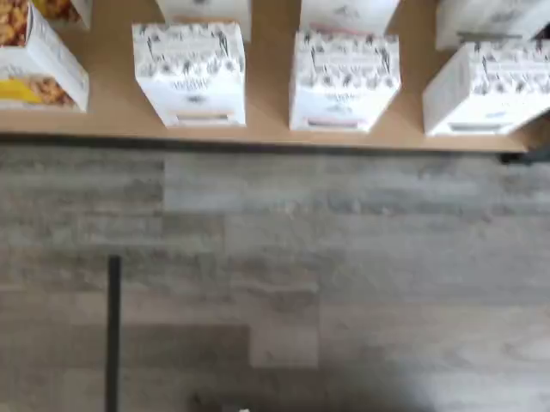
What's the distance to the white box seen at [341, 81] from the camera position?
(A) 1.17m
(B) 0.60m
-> (B)
